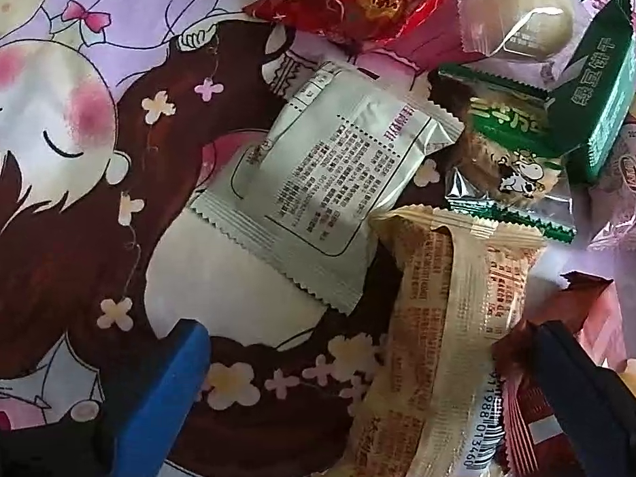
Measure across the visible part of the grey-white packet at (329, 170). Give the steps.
True span ≈ 7.8 cm
Edge pixels: (268, 263), (385, 87)
Span in pixels = sqrt((385 - 268)^2 + (263 - 87)^2) = 211 px
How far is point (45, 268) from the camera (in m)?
0.110
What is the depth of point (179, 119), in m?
0.144
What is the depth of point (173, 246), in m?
0.129
